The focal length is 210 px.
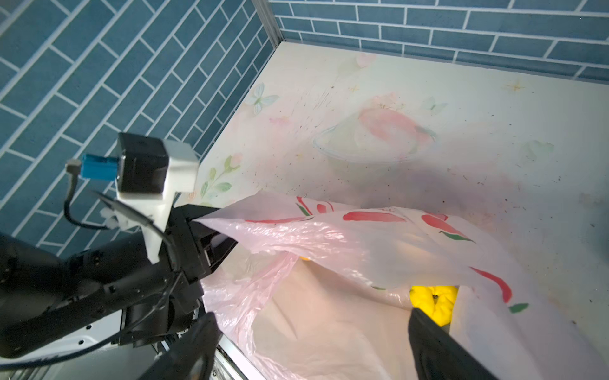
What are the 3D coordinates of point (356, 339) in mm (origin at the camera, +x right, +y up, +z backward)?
(82, -229, -371)

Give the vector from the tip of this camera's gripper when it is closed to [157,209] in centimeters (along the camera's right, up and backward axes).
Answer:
(-11.5, 4.2, -7.0)

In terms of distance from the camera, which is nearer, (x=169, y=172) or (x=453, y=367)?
(x=453, y=367)

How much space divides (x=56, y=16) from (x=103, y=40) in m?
0.061

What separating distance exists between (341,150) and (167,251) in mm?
405

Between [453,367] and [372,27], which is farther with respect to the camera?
[372,27]

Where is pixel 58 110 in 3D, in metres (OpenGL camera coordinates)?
(-0.485, 0.160, -0.414)

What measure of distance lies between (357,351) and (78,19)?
751mm

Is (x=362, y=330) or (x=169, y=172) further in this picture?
(x=362, y=330)

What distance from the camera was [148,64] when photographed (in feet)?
1.645

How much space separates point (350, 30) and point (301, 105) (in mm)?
236

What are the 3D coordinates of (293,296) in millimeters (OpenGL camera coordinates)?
(-31, -184, -429)

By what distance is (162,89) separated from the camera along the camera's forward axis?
1.780 feet

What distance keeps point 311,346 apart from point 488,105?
563 millimetres

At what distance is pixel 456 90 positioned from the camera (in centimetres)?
46.7

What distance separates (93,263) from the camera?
18.0 centimetres

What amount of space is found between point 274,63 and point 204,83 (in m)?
0.226

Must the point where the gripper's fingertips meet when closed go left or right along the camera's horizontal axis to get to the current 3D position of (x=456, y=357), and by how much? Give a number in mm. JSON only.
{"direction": "right", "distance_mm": 47}

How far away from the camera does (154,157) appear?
0.147 metres

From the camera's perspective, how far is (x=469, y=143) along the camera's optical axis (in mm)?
421

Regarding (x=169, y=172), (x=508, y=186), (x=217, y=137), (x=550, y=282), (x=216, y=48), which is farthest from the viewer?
(x=217, y=137)

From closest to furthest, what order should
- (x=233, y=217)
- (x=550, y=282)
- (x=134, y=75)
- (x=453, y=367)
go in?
(x=453, y=367)
(x=233, y=217)
(x=550, y=282)
(x=134, y=75)

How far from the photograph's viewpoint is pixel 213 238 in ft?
0.766

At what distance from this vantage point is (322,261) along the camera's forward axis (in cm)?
17.8

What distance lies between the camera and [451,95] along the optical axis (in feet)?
1.533

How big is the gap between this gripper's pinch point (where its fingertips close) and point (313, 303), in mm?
347

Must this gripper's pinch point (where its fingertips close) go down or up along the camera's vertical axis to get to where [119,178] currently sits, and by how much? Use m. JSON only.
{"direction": "up", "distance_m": 0.063}
